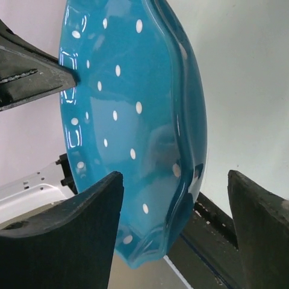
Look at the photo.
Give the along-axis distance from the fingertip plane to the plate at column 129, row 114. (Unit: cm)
4.3 centimetres ahead.

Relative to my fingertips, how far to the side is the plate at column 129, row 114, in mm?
My estimate is 30 millimetres to the left.

